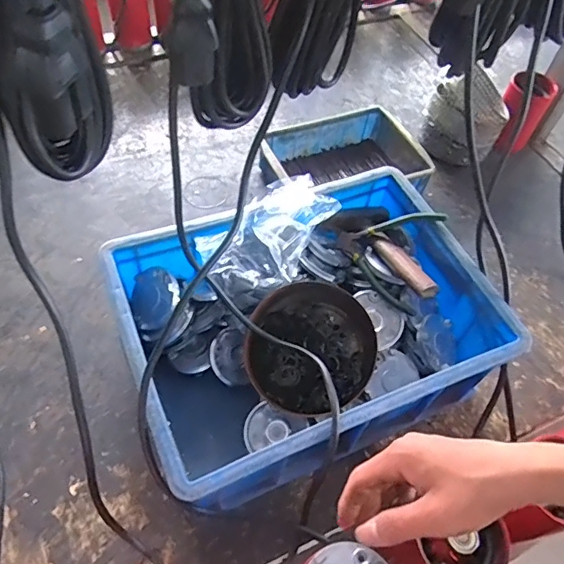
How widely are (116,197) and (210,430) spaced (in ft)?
1.411

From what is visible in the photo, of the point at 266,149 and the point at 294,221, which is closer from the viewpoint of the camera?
the point at 294,221

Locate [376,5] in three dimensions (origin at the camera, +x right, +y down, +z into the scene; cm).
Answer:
(22.9, -67.1, 120.4)

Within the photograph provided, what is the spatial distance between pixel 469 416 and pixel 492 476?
1.029 ft

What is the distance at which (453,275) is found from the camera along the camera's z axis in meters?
0.619

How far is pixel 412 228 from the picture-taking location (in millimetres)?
660

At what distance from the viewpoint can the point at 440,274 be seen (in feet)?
2.121

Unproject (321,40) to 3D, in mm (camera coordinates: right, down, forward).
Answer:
(33, -199, 410)

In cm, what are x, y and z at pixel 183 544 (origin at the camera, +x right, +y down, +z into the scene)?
(-10.5, 28.1, 53.3)

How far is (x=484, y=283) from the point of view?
57.7 cm

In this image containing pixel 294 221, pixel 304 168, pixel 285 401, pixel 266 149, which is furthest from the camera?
pixel 304 168

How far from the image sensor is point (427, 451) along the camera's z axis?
37.2 cm

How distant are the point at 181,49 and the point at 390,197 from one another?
1.585 ft

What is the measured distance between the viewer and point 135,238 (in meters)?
0.571

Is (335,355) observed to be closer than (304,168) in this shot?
Yes

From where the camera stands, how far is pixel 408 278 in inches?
23.07

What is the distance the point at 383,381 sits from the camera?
1.966 feet

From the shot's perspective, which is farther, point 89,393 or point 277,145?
point 277,145

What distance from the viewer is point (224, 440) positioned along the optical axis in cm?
57.9

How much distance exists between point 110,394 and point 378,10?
1.093 m

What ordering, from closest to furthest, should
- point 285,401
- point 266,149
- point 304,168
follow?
1. point 285,401
2. point 266,149
3. point 304,168

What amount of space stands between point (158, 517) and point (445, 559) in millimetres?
303

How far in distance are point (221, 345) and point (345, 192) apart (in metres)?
0.260
